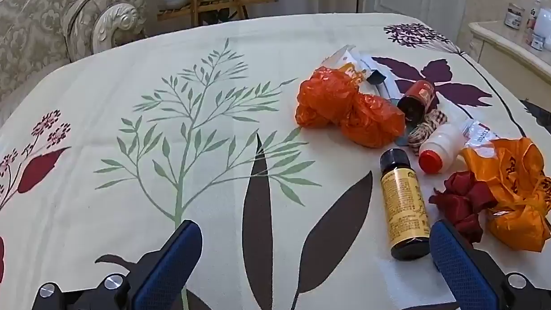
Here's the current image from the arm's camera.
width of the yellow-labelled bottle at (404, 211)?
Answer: 2.3 centimeters
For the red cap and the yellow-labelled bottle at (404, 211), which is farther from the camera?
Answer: the red cap
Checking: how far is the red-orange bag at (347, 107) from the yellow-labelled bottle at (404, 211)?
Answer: 8.4 centimeters
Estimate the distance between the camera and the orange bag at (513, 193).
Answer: 14.2 centimeters
